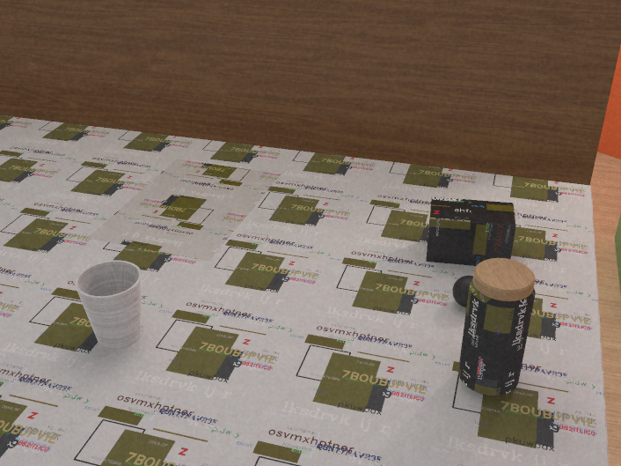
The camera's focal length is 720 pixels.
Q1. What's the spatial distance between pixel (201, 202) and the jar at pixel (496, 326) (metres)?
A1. 0.612

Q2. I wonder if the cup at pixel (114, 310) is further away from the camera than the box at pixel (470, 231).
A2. No

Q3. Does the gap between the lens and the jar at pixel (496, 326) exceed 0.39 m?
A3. Yes

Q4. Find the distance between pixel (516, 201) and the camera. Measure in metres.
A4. 1.206

